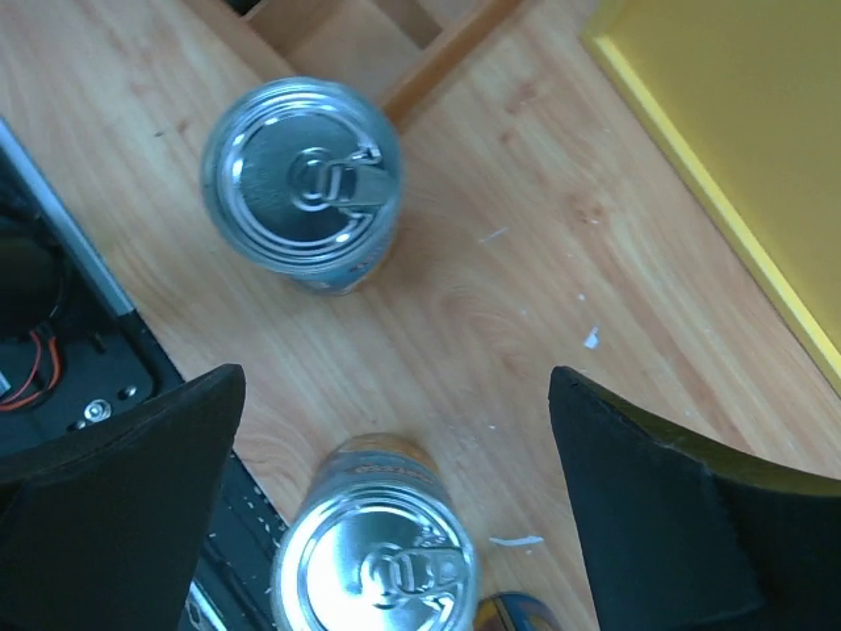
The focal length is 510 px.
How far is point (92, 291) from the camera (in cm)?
30.8
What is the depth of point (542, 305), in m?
0.33
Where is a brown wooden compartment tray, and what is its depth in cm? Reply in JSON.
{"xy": [392, 49], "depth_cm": 33.1}
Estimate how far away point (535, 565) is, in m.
0.32
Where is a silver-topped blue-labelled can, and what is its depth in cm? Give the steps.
Pixel: (302, 163)
Endpoints: (212, 131), (396, 220)
Apparent span = √((396 − 212)² + (220 − 131)²) = 204 px
Actual span ≈ 8.4 cm
Depth = focal length × actual span / apparent span = 510 × 8.4 / 204 = 21.0 cm
